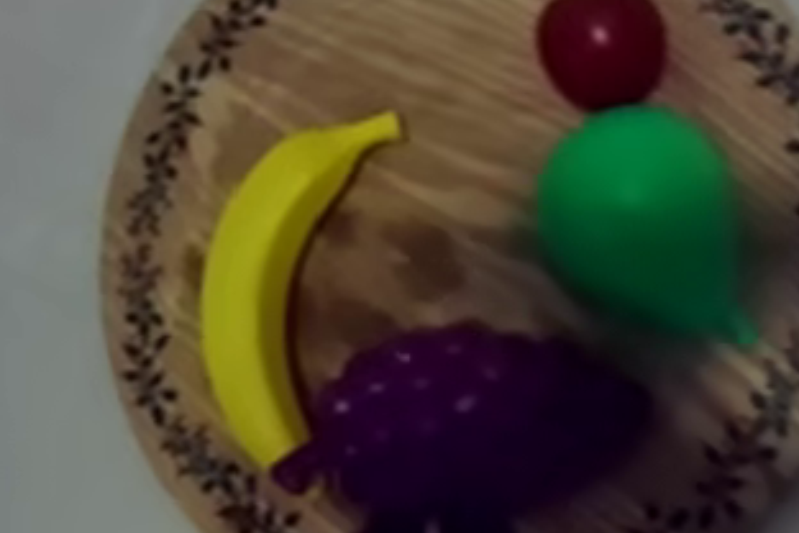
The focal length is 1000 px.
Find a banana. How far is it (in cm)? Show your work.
Position in the image: (282, 198)
Opposite edges: (230, 430), (324, 129)
Size in the image = sqrt((324 - 230)^2 + (430 - 129)^2) = 315 px
Real size ≈ 11.9 cm
Distance from the camera = focal length * real size / size in the image = 1000 * 11.9 / 315 = 37.8 cm
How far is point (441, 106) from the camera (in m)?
0.384
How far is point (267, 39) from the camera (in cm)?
40.2
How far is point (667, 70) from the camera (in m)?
0.357
